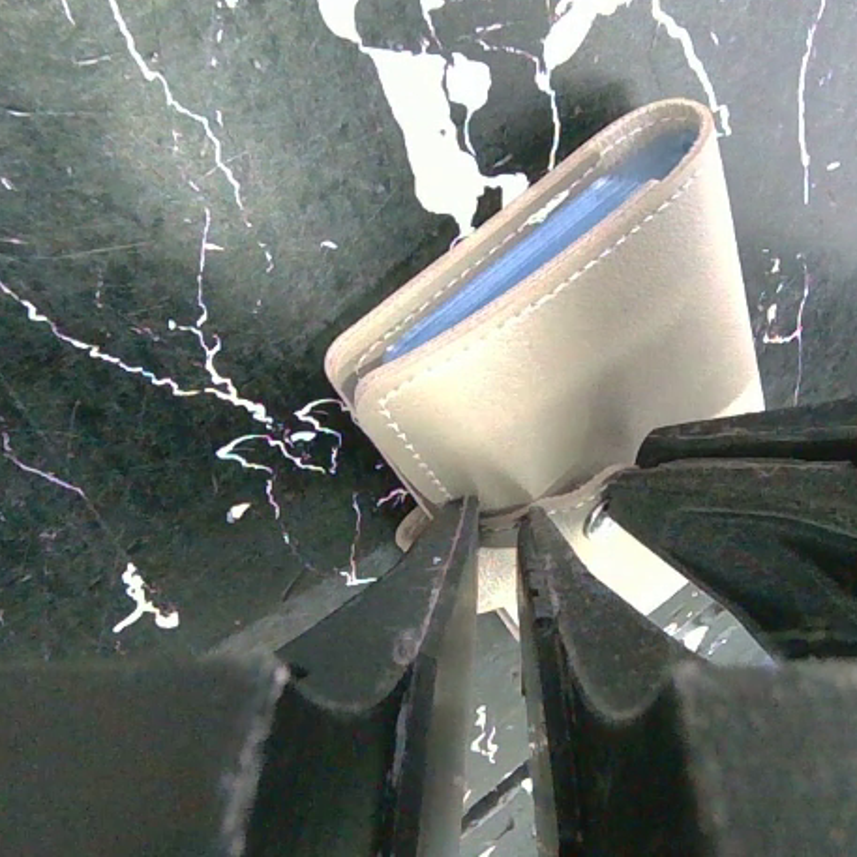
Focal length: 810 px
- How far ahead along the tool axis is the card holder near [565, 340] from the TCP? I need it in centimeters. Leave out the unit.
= 0.9
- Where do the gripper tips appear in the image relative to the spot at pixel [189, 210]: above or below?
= below
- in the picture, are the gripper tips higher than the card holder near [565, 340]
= no
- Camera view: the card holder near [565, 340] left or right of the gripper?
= right
